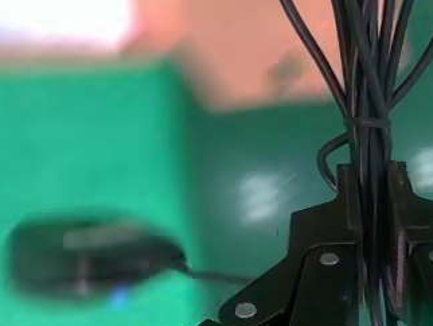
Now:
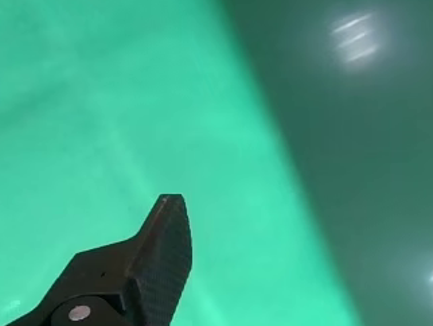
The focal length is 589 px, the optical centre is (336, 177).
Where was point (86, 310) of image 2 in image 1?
on the gripper
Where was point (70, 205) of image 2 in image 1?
[55, 301]
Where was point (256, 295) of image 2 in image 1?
out of view
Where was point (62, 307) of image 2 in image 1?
on the gripper
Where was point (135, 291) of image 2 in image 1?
on the gripper
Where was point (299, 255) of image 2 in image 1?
out of view
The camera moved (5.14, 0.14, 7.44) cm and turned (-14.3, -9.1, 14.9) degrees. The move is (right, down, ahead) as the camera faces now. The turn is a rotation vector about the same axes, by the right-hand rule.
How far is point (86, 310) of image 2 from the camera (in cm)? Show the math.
Same point in image 1: it moves with the camera, so can't triangulate
Estimated depth: about 10.1 cm
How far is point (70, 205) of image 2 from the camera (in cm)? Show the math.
Same point in image 1: (55, 301)
Lens distortion: small
Without the rotation = (55, 301) rotated by (14.3, 9.1, -14.9) degrees = (188, 201)
Disparity in x = 188 - 70 = 118 px
Pixels from centre = 188 - 336 = -148 px
Depth = (focal length * move right - pixels from centre * move ahead) / disparity = (589 * 5.14 - (-148) * 7.44) / 118 = (3027.46 - (-1101.12)) / 118 = 4128.58 / 118 = 35.0 cm
